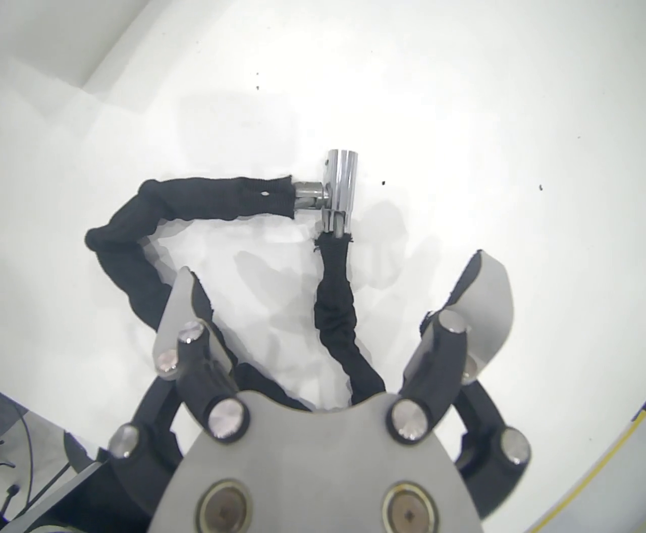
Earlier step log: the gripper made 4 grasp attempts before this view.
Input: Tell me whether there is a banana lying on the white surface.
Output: No, there is no banana on the white surface.
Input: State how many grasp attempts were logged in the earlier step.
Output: The earlier step logged 4 grasp attempts.
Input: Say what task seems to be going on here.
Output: The gripper seems to be reaching over a black fabric-covered chain lock on a white surface, probably to pick it up or manipulate it.
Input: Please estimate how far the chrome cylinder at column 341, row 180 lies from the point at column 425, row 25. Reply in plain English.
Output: It's about 11.4 centimeters.
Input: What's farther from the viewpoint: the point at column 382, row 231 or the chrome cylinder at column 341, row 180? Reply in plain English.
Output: The point at column 382, row 231 lies farther out.
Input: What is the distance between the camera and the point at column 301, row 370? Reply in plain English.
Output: Around 18.3 centimeters.
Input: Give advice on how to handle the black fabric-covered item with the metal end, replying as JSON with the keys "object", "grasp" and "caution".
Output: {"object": "black fabric-covered chain-like item with a metal end", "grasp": "close the fingers firmly around the rigid metal part or a straight stretch of the sleeve", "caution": "lift slowly, since the flexible length can swing or snag"}
